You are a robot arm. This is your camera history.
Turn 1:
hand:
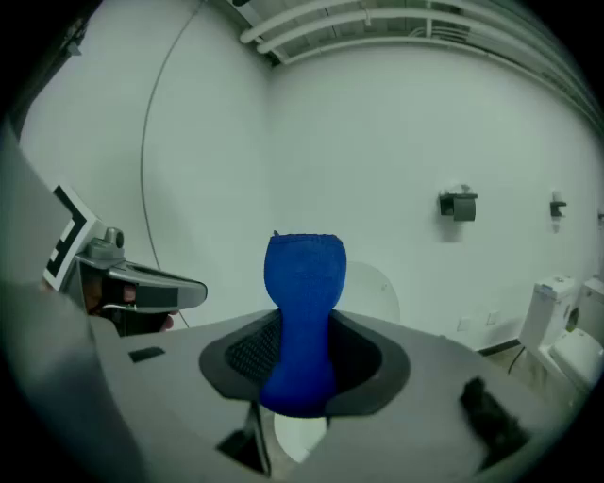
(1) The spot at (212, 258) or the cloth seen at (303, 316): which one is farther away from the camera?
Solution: The spot at (212, 258).
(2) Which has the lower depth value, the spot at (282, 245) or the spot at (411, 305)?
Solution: The spot at (282, 245).
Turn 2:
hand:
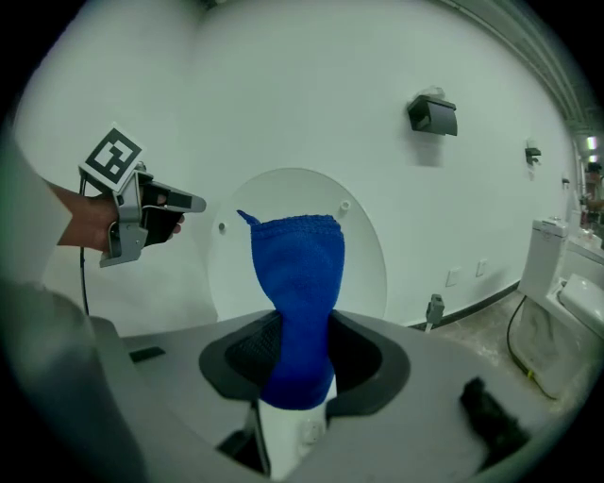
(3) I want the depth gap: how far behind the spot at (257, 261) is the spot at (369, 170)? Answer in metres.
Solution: 0.343 meters.
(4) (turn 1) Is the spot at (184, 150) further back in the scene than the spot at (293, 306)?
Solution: Yes.
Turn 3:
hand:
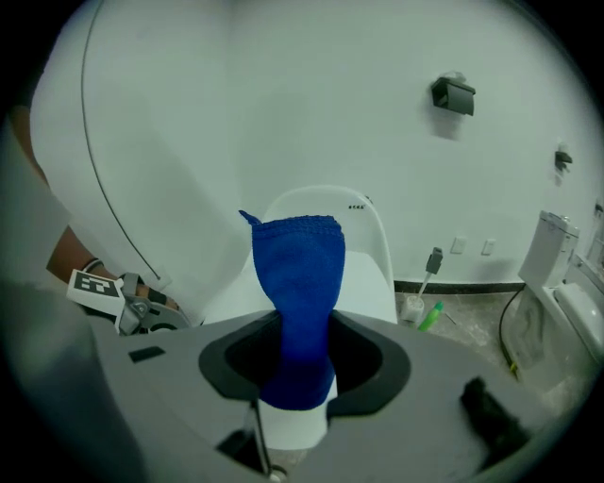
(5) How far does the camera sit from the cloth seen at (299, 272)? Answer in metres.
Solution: 0.098 meters.
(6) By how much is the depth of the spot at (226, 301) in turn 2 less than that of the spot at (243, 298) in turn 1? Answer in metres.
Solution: 0.424 meters.
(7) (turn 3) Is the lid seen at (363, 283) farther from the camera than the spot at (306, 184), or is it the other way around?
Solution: The spot at (306, 184).
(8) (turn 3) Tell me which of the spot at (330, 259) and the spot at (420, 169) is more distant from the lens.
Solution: The spot at (420, 169).
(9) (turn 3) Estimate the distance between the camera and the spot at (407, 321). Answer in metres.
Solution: 0.573 meters.
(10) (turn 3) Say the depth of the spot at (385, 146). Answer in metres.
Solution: 0.488 meters.
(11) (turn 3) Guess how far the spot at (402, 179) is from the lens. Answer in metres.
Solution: 0.522 meters.
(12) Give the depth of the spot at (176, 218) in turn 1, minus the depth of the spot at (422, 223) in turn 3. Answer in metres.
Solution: -0.107 meters.
